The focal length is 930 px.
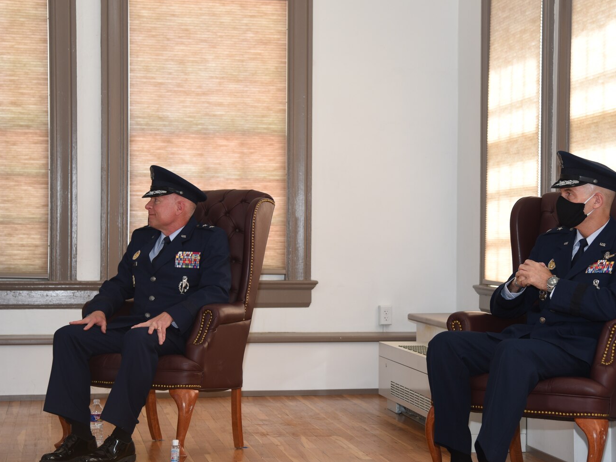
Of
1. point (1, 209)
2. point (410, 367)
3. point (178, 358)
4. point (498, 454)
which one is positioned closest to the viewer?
point (498, 454)

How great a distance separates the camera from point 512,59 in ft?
16.9

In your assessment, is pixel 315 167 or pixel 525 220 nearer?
pixel 525 220

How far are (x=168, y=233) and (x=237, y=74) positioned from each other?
190cm

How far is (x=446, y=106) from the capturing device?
20.0 feet

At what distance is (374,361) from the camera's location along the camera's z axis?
5955 millimetres

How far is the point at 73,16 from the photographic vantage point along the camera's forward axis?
18.7 ft

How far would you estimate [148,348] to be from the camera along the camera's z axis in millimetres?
3813

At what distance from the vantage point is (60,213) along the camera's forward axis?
568cm

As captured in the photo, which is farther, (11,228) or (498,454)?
(11,228)

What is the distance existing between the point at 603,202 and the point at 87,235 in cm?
339

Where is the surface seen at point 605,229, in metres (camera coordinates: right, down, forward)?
(1.09, -0.01, 3.36)

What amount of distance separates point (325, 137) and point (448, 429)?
3.01 metres

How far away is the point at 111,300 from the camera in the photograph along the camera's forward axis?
4.26m

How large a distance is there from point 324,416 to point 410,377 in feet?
1.87

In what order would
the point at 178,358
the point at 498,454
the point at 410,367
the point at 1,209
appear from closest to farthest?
the point at 498,454
the point at 178,358
the point at 410,367
the point at 1,209

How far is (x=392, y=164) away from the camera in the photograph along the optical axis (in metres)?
6.03

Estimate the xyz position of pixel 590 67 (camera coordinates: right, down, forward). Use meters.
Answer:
(1.31, -0.76, 4.27)

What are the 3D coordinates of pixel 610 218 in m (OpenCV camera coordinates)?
(1.13, -0.05, 3.42)

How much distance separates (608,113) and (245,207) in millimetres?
1695

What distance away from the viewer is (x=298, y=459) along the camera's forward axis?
395 centimetres

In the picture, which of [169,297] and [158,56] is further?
[158,56]

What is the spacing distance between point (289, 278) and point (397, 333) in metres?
0.79
